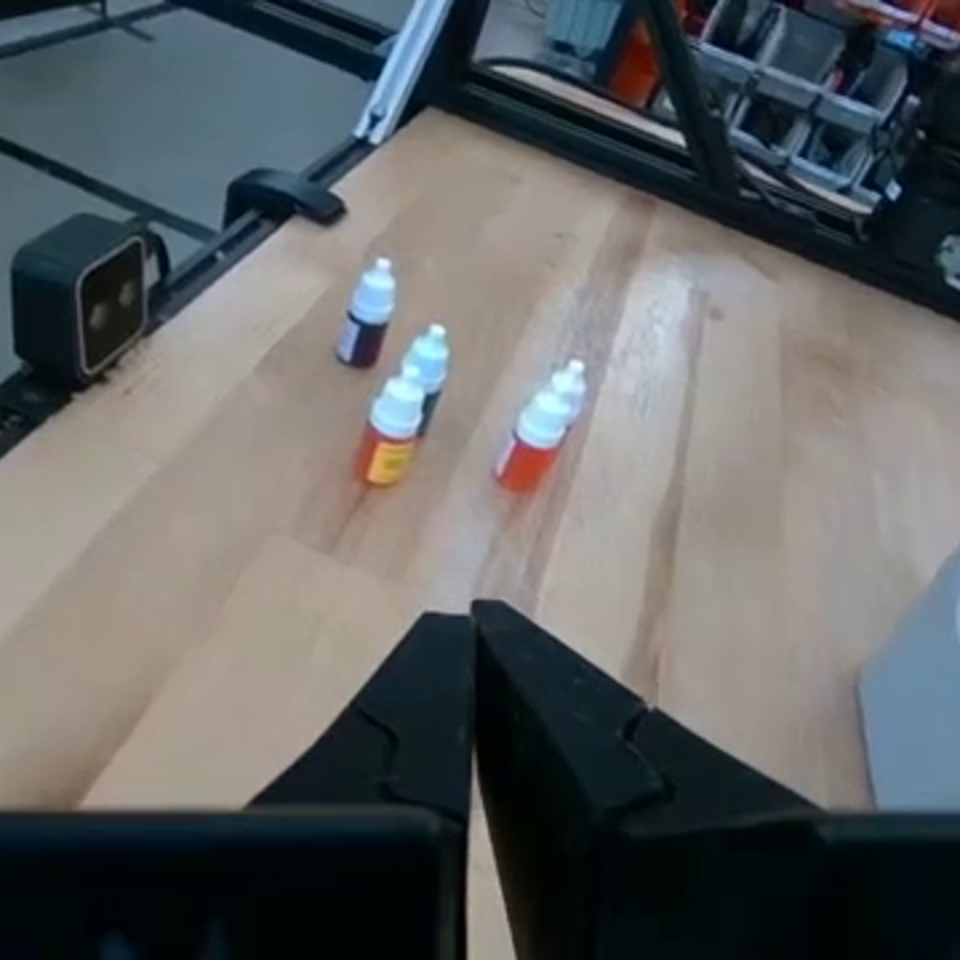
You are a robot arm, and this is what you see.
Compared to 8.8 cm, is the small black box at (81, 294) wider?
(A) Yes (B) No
(B) No

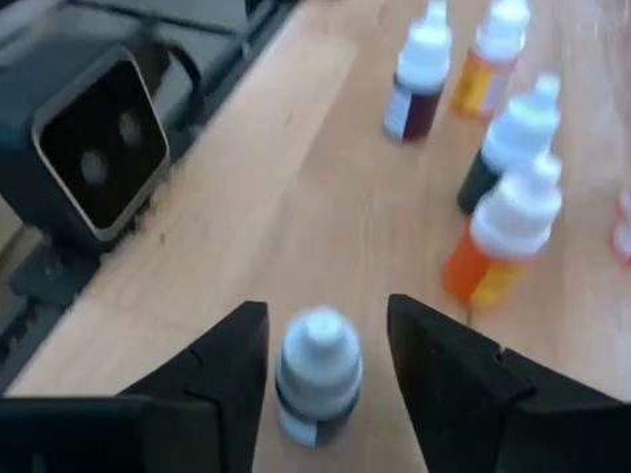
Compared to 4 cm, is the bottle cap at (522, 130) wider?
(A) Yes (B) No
(B) No

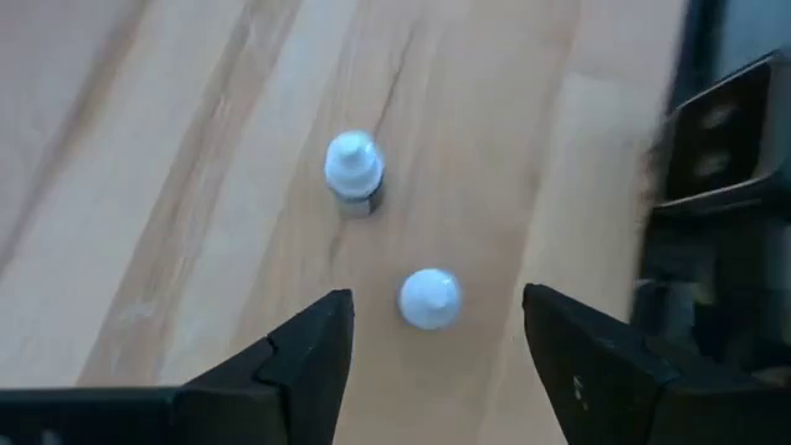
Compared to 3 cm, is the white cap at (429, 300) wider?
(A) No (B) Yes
(A) No

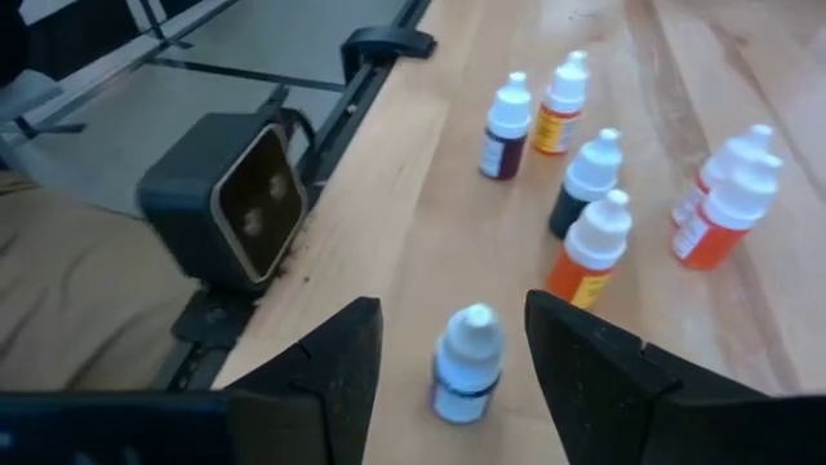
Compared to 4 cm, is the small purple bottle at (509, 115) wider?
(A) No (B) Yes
(A) No

